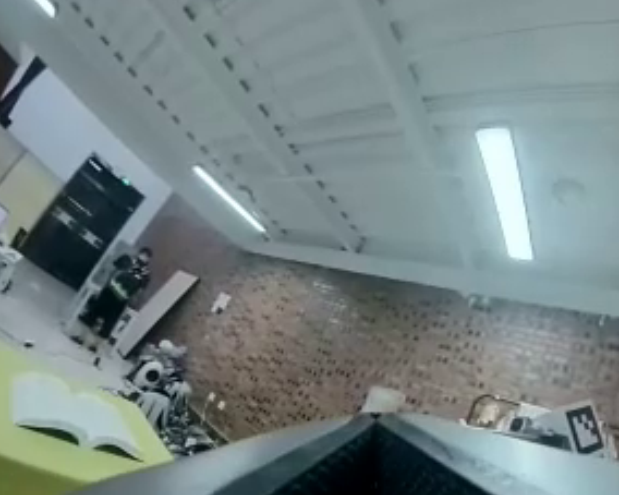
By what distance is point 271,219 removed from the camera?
201.20 inches

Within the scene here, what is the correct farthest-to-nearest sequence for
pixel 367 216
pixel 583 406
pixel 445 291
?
1. pixel 367 216
2. pixel 445 291
3. pixel 583 406

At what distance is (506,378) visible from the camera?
2.236m

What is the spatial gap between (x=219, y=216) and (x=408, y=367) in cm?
367.5

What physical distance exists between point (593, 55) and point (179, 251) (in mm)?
7398

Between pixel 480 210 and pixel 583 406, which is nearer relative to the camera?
pixel 583 406

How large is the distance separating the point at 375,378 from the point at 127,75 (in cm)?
429.9

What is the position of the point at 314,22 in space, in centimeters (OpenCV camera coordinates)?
(-0.9, -144.0, 190.4)

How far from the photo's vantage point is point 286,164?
3.240m

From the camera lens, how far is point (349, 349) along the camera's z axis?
3304 millimetres

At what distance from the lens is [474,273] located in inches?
116.08

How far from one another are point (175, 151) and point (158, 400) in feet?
10.293

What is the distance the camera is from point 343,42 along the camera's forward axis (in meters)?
1.925

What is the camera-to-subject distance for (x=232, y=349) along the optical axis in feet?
14.297

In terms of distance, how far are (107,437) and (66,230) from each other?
933.4cm

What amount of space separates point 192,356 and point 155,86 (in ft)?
11.898

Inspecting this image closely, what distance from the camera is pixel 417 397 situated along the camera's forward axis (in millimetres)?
2599

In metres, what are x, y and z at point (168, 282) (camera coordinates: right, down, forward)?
(-2.661, 0.647, 6.168)

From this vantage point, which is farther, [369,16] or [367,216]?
[367,216]

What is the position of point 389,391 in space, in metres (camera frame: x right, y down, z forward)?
(0.646, 1.229, 2.607)

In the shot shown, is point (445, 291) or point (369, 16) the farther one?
point (445, 291)

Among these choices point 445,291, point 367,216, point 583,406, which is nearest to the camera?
point 583,406

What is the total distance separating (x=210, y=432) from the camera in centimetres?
370.7
